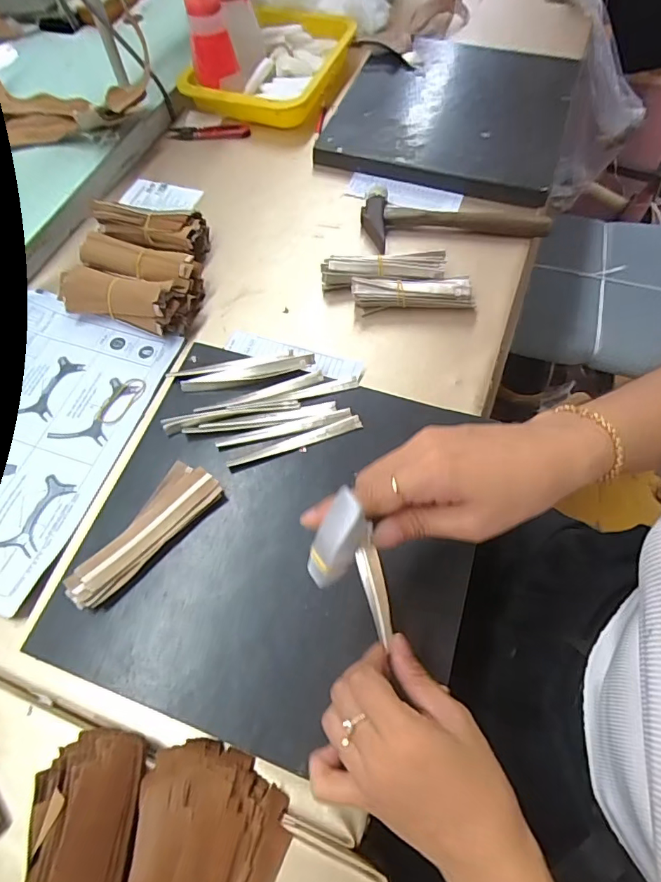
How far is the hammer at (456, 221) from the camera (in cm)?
56.5
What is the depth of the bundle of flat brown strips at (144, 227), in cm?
55.7
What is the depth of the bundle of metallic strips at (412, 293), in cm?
51.1
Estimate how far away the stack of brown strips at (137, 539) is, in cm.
38.6
